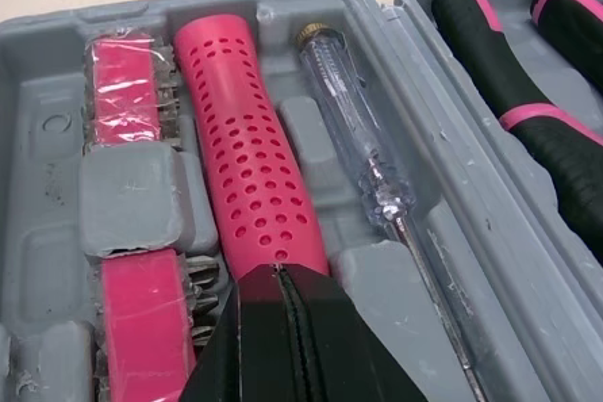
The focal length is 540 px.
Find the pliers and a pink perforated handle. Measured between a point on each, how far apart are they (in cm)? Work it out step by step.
Pliers: pixel (573, 134), depth ≈ 11.8 cm
Pink perforated handle: pixel (242, 163), depth ≈ 12.1 cm
Offset in the image plane ≈ 7.4 cm
Depth offset = 12.1 - 11.8 = 0.3 cm
Distance = √(offset in the image plane² + depth offset²) = √(7.4² + 0.3²) = 7.4 cm
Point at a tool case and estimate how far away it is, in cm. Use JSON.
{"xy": [20, 54], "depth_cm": 15.4}
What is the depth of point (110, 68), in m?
0.14
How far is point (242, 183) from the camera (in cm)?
11.8
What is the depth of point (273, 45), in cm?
15.3
